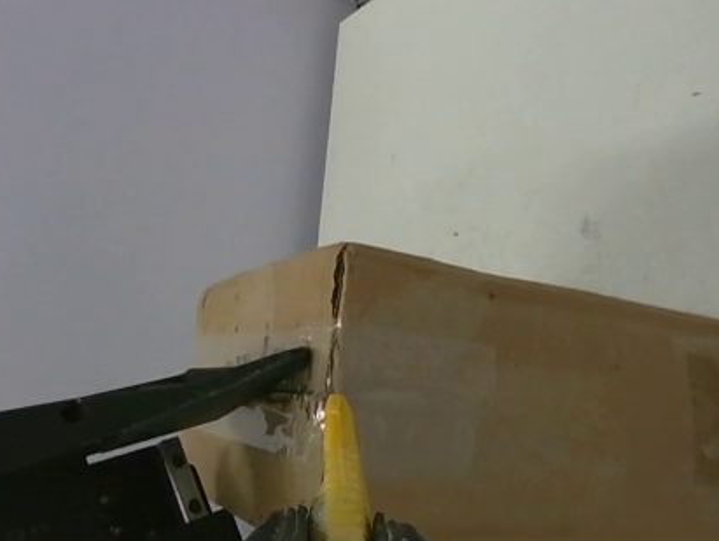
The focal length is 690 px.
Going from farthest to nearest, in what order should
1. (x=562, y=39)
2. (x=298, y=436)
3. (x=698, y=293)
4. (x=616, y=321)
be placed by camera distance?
1. (x=562, y=39)
2. (x=698, y=293)
3. (x=616, y=321)
4. (x=298, y=436)

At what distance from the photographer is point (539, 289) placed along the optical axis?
9.89 inches

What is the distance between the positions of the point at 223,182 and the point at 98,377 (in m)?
0.271

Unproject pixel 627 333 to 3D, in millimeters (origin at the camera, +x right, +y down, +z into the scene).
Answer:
(104, 25, 270)

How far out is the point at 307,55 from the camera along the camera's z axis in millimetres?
849

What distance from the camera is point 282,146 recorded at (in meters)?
0.849

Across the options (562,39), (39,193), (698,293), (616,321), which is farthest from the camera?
(39,193)

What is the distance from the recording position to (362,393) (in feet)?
0.709

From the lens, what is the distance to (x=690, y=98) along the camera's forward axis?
0.351 m

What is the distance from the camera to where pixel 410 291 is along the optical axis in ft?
0.741

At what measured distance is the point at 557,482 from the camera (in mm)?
248

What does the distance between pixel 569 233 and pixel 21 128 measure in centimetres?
60.3

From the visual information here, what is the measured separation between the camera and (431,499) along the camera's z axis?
8.82 inches

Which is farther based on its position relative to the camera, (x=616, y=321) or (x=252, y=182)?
(x=252, y=182)

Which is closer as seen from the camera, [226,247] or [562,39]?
[562,39]

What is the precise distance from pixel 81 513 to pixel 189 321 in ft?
1.978

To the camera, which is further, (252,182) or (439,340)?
(252,182)

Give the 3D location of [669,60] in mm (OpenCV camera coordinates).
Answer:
(163, -111, 366)

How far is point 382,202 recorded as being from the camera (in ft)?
2.183

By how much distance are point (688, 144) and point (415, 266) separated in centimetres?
20.1

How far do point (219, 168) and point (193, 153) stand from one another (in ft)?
0.117

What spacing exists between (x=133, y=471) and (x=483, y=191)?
334mm

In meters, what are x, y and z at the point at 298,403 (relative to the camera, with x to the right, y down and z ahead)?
(-0.021, 0.045, 0.231)
